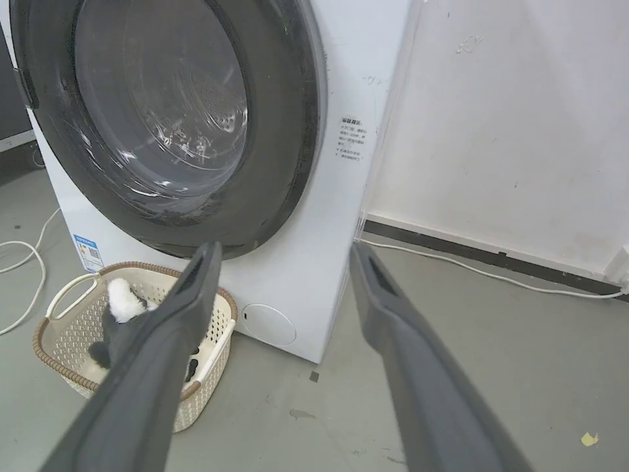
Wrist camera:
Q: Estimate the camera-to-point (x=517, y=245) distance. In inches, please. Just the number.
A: 37.7
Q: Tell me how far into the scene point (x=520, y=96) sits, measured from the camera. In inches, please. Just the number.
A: 30.3
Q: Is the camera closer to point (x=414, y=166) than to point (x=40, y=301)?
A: nope
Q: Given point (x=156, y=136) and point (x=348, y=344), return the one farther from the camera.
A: point (x=348, y=344)
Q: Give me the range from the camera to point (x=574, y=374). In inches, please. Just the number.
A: 28.9
